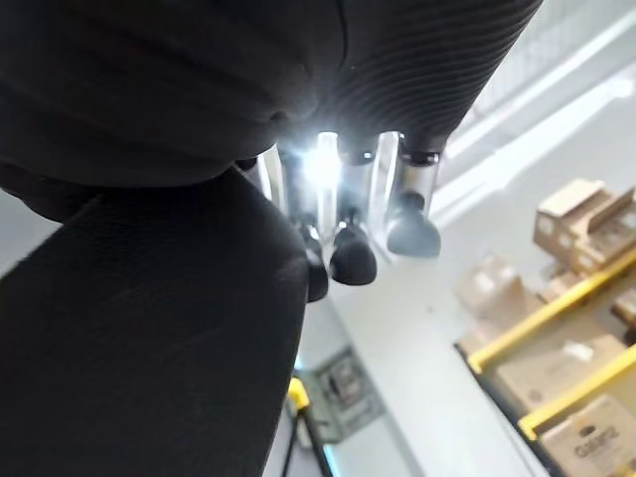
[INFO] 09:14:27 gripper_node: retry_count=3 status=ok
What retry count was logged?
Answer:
3 retries
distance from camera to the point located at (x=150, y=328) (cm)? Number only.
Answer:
4.9
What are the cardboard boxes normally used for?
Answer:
Packing and storing goods
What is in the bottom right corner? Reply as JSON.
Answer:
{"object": "cardboard box"}
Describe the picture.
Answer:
A tilted, blurry view past large black parts and shiny metal cylinders with dark tips shows a bright room with cardboard boxes on a rack with yellow bars at the right.
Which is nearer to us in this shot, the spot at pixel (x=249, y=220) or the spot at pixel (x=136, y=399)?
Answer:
spot at pixel (x=136, y=399)
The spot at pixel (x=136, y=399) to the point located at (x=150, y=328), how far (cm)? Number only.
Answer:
1.1
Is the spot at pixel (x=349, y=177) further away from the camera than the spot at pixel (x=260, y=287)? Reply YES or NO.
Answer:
YES
